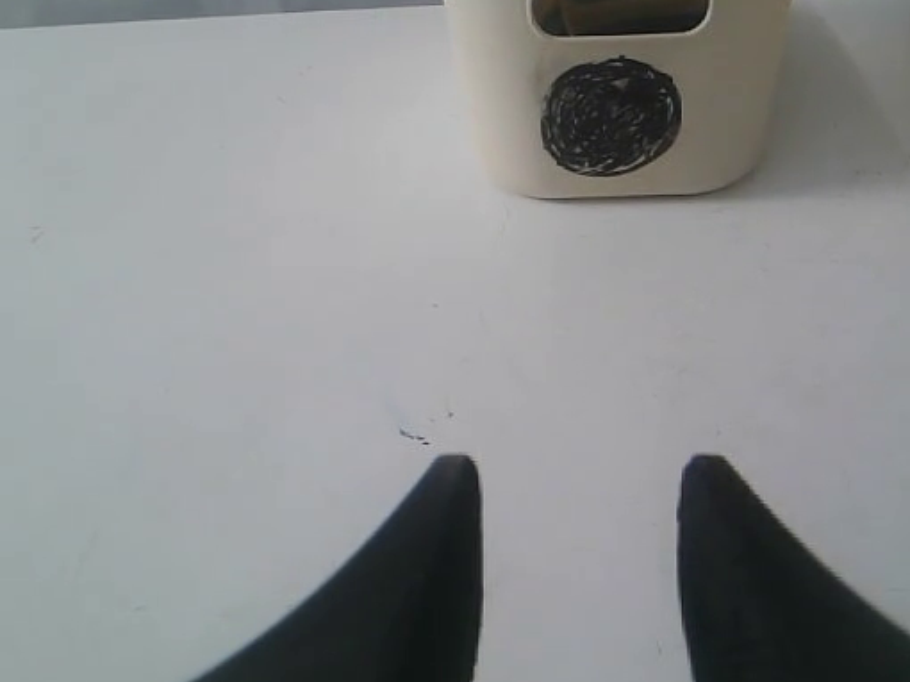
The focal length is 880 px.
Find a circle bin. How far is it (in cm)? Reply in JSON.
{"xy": [616, 41], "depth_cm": 39.2}
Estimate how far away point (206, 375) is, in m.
0.366
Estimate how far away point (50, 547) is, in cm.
30.3
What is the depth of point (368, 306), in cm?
39.8
